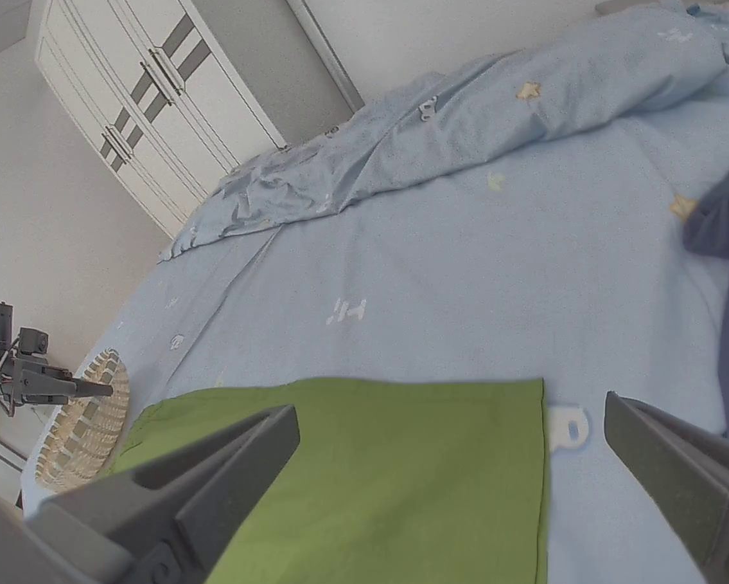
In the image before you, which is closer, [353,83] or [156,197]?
[353,83]

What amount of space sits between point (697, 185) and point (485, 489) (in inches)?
11.36

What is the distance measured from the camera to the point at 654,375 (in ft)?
0.468

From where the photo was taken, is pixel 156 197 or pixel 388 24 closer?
pixel 388 24

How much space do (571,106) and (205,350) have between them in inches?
23.70

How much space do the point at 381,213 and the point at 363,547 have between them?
0.382m

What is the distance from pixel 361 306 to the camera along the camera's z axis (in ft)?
1.138

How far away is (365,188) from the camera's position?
0.505m

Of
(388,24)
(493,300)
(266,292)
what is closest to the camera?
(493,300)

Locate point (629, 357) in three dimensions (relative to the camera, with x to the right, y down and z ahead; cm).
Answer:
(15.5, 4.5, 15.8)

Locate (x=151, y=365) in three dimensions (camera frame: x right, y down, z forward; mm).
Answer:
(-396, 141, 587)

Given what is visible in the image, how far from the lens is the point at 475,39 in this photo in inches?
40.95

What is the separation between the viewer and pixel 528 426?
173 millimetres

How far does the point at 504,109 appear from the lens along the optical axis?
1.203 feet

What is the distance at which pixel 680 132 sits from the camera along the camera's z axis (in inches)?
8.56

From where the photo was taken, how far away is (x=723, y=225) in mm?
134

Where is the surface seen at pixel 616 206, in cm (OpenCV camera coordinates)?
(21.4, -6.9, 22.5)

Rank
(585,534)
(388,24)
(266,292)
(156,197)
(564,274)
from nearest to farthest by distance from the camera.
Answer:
(585,534) → (564,274) → (266,292) → (388,24) → (156,197)

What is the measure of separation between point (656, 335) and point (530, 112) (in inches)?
12.37

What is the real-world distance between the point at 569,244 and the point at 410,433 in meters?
0.191

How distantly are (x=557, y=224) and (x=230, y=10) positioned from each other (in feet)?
4.671

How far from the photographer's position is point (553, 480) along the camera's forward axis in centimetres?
15.1

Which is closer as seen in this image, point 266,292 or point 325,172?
point 266,292
